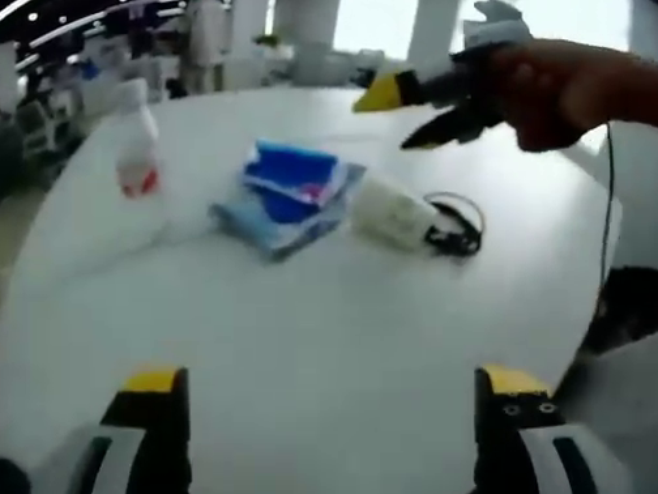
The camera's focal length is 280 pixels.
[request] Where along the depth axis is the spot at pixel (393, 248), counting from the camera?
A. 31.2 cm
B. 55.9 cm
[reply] A
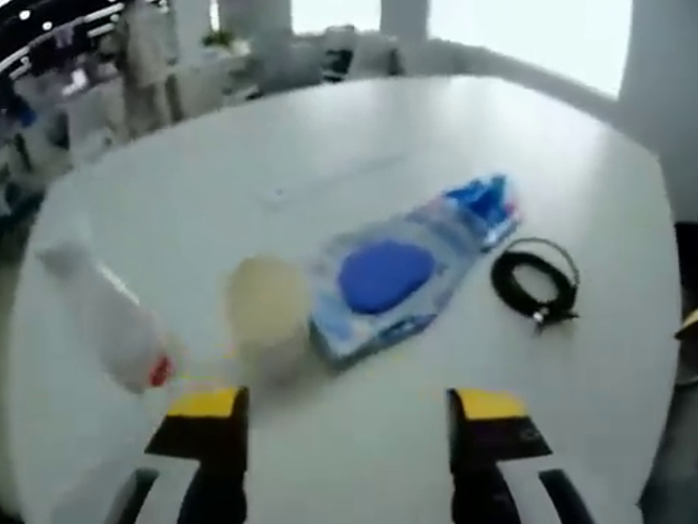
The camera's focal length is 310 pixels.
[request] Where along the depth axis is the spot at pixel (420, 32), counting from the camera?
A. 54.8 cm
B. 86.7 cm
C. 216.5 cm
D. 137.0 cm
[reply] C
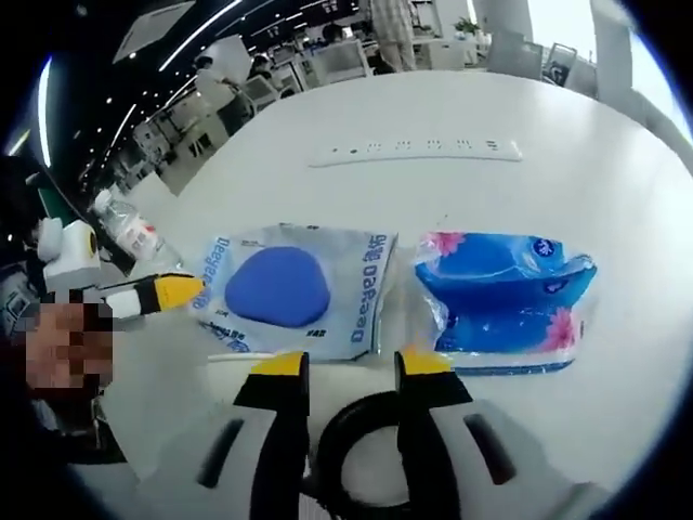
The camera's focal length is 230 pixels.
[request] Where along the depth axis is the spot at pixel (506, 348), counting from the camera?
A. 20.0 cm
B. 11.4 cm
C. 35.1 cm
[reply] B
